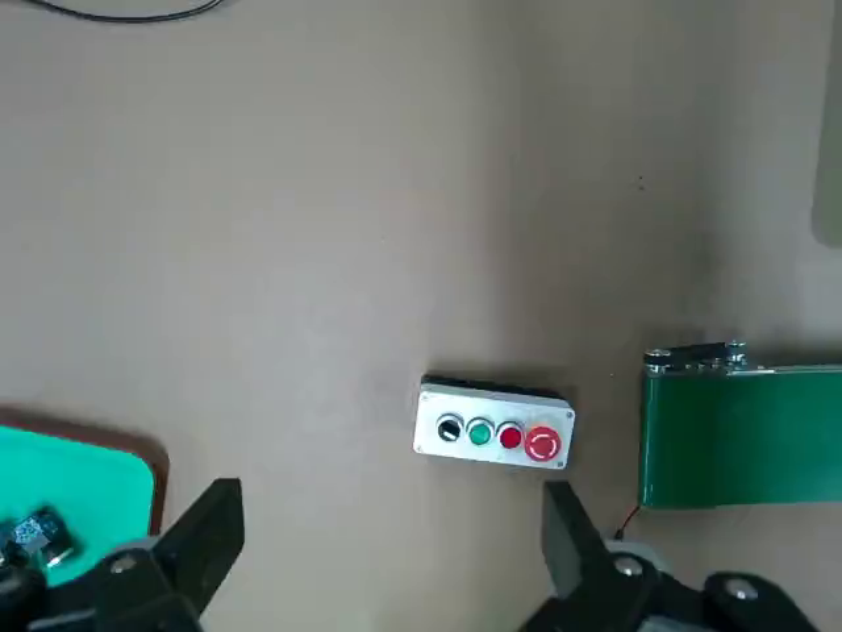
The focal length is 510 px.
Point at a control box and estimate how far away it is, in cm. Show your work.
Pixel: (466, 420)
Endpoints: (417, 414), (571, 435)
Size in the image = sqrt((571 - 417)^2 + (435 - 414)^2) = 155 px
True size ≈ 17.0 cm
Depth = focal length * true size / size in the image = 510 * 17.0 / 155 = 55.9 cm
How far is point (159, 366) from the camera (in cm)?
61.8
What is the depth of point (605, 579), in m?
0.093
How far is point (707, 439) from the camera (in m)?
0.561
